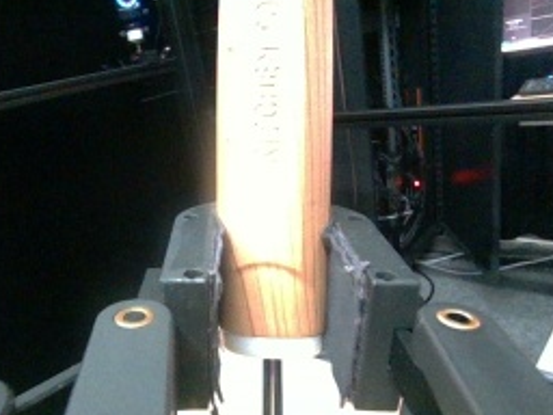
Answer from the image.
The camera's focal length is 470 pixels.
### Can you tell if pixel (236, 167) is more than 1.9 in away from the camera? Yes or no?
Yes.

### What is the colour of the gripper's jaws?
The gripper's jaws are dark grey.

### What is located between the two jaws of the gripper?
A wooden object with a metal collar

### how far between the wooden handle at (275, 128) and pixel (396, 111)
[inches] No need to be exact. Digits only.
43

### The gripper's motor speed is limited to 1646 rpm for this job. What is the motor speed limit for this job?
1646 rpm

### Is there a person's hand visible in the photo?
No, there is no person's hand visible in the photo.

